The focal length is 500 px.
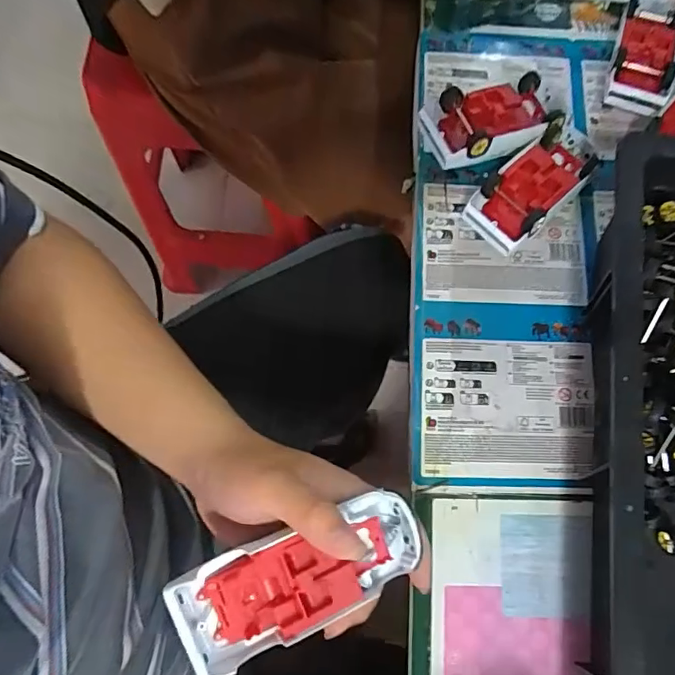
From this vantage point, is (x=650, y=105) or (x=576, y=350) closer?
(x=576, y=350)

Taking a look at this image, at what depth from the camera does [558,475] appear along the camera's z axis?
1.106 ft

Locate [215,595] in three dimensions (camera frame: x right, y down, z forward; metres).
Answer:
(-0.060, 0.133, 0.251)

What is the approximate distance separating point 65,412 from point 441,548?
10.74 inches

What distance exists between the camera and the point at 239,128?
2.425 feet

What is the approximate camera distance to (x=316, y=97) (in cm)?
72.0

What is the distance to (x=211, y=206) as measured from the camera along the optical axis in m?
1.41

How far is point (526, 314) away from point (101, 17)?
2.119ft

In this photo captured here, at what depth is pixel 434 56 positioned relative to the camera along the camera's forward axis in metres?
0.50

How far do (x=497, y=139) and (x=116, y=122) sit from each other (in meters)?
0.65

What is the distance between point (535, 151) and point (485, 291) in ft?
0.40

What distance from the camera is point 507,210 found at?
16.04 inches

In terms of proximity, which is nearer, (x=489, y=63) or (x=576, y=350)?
(x=576, y=350)

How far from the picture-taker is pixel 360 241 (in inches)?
23.77

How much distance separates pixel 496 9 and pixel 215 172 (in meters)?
0.92

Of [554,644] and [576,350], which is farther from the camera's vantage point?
[576,350]

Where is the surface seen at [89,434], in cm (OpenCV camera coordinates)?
(-16.4, 7.1, 37.1)

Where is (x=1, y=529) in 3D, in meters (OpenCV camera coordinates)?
(-0.163, 0.099, 0.269)

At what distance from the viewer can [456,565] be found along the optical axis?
32.0 centimetres

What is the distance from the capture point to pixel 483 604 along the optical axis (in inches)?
12.08

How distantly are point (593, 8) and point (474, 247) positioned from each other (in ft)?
0.98

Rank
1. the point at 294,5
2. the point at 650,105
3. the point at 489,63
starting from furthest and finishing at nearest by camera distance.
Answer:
the point at 294,5, the point at 489,63, the point at 650,105

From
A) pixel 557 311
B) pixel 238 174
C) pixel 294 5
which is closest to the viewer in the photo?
pixel 557 311
